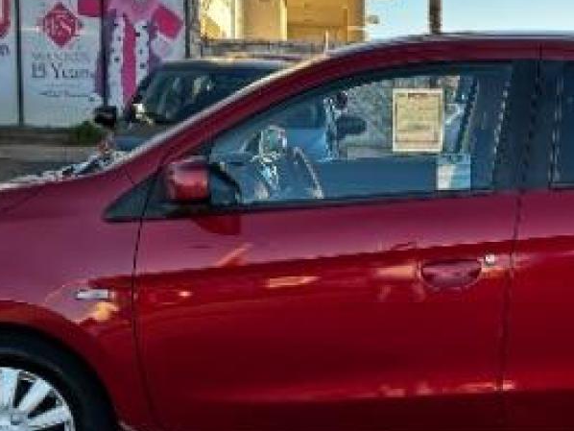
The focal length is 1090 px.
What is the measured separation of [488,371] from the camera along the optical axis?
3.62m

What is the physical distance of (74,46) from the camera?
20.1 meters

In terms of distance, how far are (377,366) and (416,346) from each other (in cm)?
15

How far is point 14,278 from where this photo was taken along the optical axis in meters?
3.76

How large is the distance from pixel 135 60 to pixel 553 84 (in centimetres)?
1686

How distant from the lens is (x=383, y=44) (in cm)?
387

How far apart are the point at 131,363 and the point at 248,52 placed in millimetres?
17480

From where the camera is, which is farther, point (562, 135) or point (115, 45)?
point (115, 45)

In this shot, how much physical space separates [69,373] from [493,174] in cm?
161

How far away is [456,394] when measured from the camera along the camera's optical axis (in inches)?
143

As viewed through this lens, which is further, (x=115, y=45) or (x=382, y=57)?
(x=115, y=45)

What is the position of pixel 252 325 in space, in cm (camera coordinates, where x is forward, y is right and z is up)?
(368, -11, -37)

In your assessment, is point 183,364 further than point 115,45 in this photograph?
No

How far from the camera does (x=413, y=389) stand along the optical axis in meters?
3.65

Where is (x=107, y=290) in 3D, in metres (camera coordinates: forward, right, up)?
(3.73, -0.59, -0.25)

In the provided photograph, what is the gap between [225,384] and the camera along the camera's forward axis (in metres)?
3.74

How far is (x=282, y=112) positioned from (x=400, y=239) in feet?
2.05

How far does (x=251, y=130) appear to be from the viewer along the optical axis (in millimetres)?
3817

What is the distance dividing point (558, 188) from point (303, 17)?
3882 cm

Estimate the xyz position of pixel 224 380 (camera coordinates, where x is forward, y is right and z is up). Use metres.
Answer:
(3.74, -0.21, -0.56)

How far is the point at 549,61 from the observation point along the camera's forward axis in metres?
3.74
